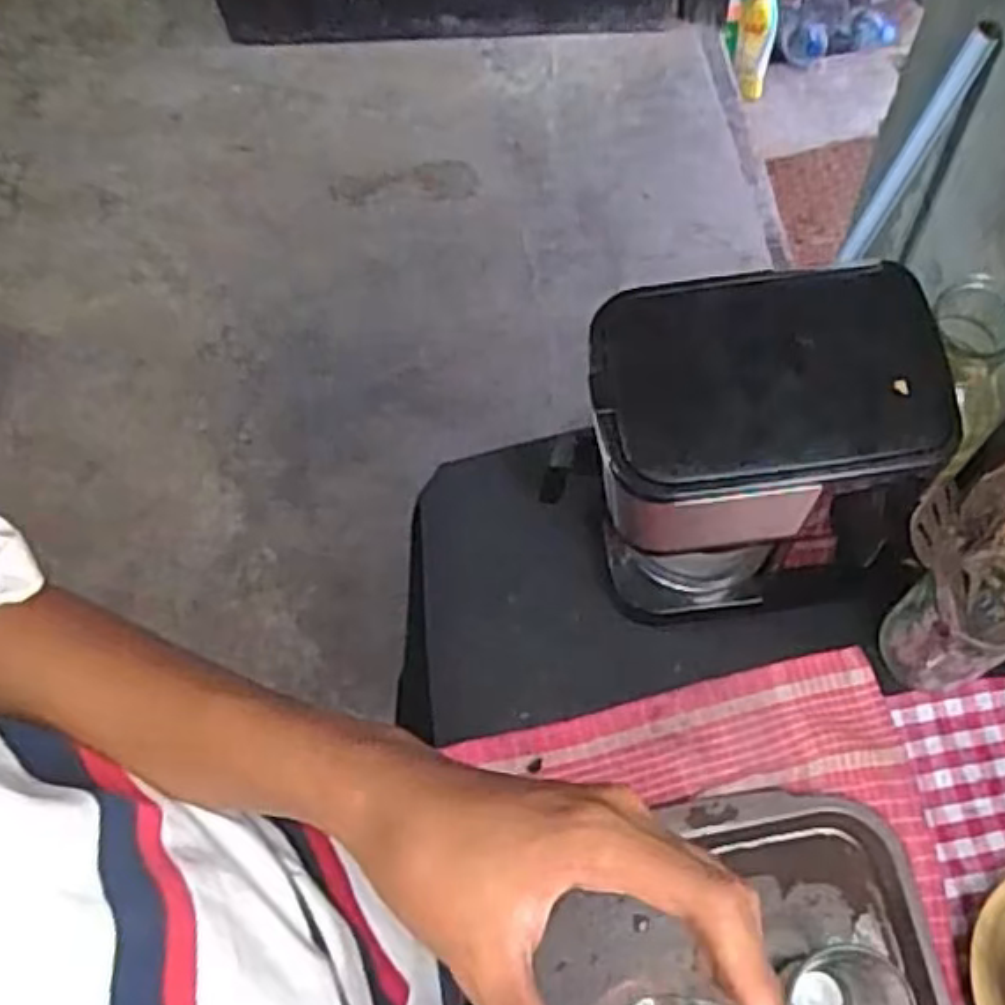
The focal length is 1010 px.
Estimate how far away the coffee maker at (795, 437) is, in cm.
67.8
